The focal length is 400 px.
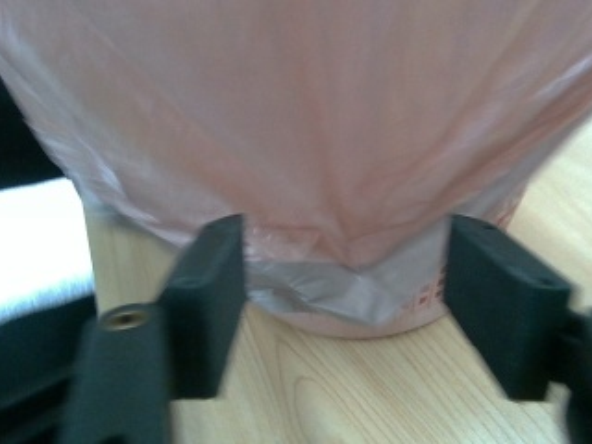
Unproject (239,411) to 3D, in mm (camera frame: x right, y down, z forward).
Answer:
(-30, 103, 218)

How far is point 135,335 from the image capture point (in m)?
0.063

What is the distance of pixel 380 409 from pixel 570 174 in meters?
0.237

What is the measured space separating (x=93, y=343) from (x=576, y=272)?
27.2cm

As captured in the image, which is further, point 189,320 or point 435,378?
point 435,378

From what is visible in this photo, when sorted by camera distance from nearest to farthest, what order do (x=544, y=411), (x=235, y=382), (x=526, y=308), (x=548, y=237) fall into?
1. (x=526, y=308)
2. (x=544, y=411)
3. (x=235, y=382)
4. (x=548, y=237)

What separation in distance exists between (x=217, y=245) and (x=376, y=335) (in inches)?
6.68

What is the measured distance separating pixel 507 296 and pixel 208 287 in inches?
2.13

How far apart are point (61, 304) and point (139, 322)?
14.23 inches

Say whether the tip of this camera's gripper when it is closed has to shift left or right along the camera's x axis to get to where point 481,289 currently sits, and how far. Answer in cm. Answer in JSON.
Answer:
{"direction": "right", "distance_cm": 2.5}

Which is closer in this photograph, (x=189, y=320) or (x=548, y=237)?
(x=189, y=320)

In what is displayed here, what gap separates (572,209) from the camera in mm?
277

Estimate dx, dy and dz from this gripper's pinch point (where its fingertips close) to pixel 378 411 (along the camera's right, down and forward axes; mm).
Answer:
(30, 91, 93)

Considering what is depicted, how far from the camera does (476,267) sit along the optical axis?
3.25 inches

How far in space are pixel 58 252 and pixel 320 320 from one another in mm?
1335

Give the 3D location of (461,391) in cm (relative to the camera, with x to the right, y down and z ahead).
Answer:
(8.6, 8.7, 20.4)

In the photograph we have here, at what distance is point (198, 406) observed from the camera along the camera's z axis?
0.225 m

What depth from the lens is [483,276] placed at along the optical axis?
0.080 m

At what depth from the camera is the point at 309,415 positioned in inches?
8.23

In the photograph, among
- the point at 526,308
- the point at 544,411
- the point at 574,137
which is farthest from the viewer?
the point at 574,137

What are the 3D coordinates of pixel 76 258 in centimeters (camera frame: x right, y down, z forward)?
(-69.0, 11.4, 128.7)

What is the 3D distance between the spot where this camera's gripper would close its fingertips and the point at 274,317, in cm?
15.5

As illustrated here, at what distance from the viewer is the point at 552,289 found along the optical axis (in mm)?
66

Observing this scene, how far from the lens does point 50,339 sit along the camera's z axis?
1.130ft

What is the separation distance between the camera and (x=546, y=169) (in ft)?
1.022

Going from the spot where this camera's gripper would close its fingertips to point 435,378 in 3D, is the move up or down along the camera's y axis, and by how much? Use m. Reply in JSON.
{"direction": "down", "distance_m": 0.077}
